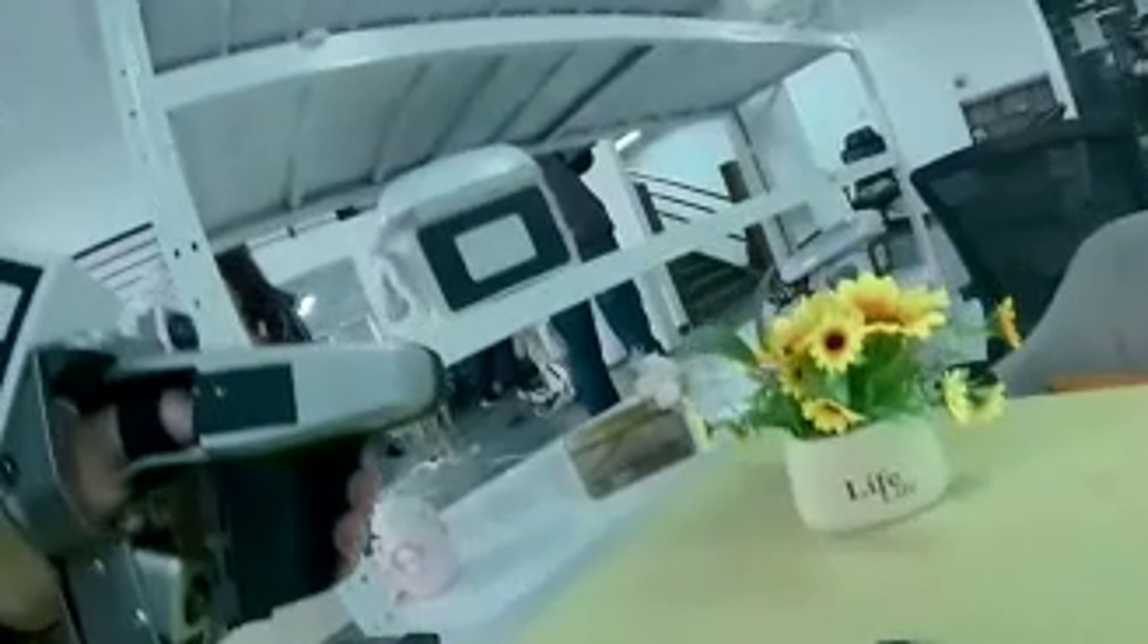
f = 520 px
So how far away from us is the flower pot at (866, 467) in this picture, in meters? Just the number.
0.360
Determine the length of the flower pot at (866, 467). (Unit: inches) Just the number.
4.7
